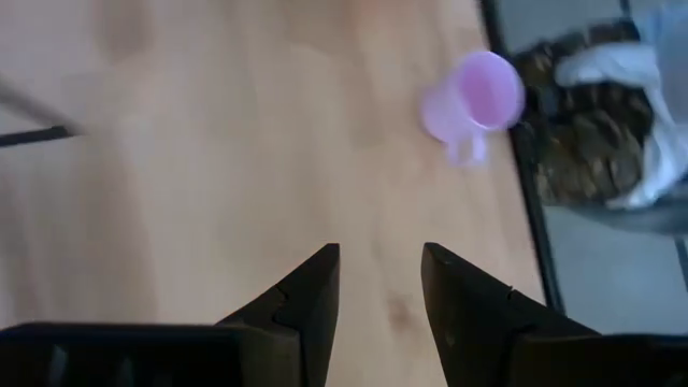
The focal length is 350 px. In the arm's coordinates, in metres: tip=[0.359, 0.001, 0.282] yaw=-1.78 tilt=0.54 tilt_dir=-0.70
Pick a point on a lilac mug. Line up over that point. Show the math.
Lilac mug: pixel (472, 97)
Where the gripper would land: (284, 244)
Gap right in the image ≈ 0.224 m
Gap up in the image ≈ 0.182 m
Image right, in the arm's axes = (cos(yaw), sin(yaw)) = (cos(-1.78), sin(-1.78)) = (-0.208, -0.978)
Image up, in the arm's axes = (-sin(yaw), cos(yaw)) = (0.978, -0.208)
Move = gap right × image right + gap up × image up = 0.224 × (-0.208, -0.978) + 0.182 × (0.978, -0.208) = (0.131, -0.257) m
Target = tip + move = (0.359, 0.001) + (0.131, -0.257) = (0.490, -0.256) m
Distance to move = √(0.131² + (-0.257)²) = 0.288 m
Lined up already (within 0.02 m)? 0.288 ≥ 0.02, so no
